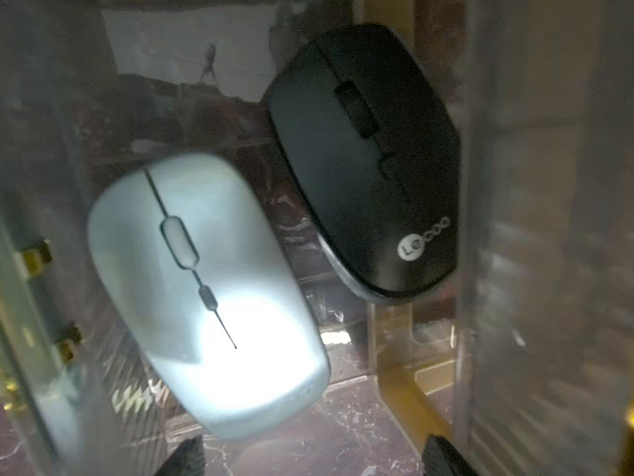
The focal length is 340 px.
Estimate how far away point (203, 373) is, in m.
0.115
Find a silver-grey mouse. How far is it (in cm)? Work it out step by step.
Position in the image: (192, 267)
Edge pixels: (143, 168), (272, 426)
Size in the image = √((272 − 143)² + (426 − 168)²) = 288 px
Real size ≈ 9.6 cm
Depth = focal length × real size / size in the image = 340 × 9.6 / 288 = 11.3 cm
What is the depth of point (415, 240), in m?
0.124
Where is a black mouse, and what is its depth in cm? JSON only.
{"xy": [366, 135], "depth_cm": 11.7}
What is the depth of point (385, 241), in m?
0.122
